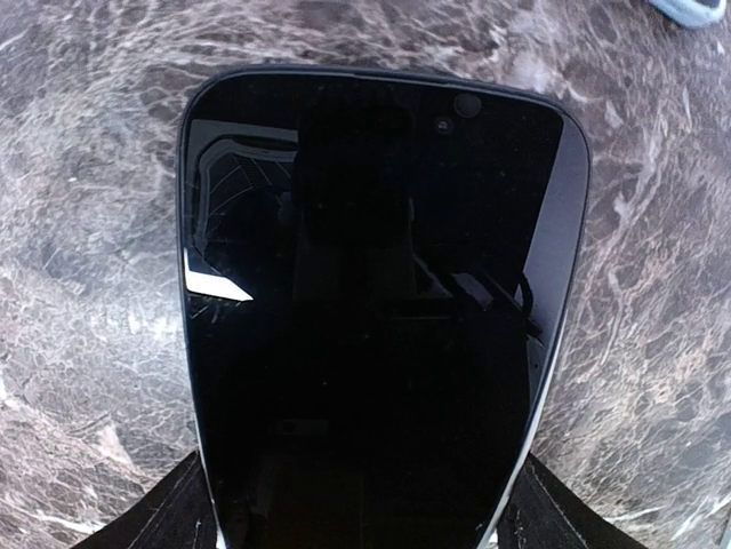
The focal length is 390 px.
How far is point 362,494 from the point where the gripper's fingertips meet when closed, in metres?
0.006

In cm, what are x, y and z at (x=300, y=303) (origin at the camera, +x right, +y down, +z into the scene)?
(-1.1, 0.6, 8.2)

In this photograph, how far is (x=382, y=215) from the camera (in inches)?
3.07

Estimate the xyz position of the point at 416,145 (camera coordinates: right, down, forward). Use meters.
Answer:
(0.012, -0.026, 0.075)

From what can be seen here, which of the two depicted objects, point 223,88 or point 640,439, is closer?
point 223,88

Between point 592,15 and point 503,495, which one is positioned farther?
point 503,495

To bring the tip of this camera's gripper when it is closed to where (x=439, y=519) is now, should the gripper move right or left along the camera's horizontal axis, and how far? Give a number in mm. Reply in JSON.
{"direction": "right", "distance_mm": 23}

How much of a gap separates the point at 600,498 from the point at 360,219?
0.124 meters

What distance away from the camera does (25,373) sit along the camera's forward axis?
0.297ft

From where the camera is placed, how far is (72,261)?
8.3 centimetres

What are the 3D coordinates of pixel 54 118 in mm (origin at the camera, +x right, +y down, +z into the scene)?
(-78, -41, 75)

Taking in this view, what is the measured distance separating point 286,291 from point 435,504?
0.230 ft

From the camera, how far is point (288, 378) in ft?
0.280

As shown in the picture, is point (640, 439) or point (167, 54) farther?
point (640, 439)

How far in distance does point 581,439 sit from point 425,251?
0.077 m

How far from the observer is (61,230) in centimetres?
8.1

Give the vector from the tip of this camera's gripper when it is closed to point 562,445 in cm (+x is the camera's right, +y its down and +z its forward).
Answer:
(6.0, -0.3, 0.2)

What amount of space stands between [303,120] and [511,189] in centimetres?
4.6

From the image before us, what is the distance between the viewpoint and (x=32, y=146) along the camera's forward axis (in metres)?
0.076

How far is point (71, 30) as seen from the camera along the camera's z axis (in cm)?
7.0

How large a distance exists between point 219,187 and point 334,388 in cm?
5.1

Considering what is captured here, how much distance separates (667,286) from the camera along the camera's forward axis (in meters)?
0.086

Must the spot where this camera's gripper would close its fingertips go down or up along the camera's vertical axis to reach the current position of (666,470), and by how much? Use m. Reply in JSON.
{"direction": "down", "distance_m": 0.021}

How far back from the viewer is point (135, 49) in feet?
0.237
